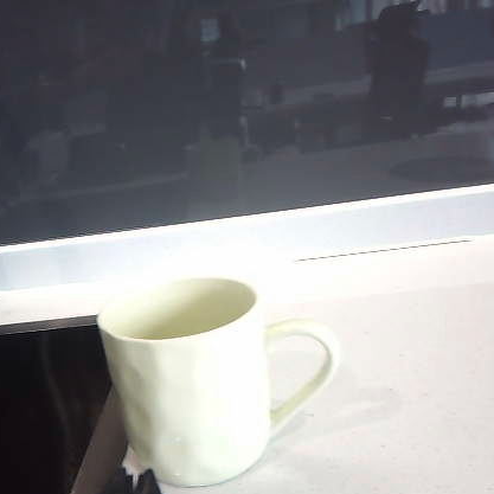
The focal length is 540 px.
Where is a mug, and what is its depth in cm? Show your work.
Location: (188, 378)
Endpoints: (121, 402), (337, 342)
Apparent size = sqrt((337 - 121)^2 + (402 - 342)^2) = 224 px
Physical size ≈ 11.6 cm
Distance from the camera = focal length * physical size / apparent size = 540 * 11.6 / 224 = 28.0 cm
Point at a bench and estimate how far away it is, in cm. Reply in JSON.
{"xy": [442, 438], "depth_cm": 29.7}
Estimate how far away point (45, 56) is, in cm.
57.1
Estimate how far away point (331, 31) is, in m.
0.548
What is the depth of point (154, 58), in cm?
56.7
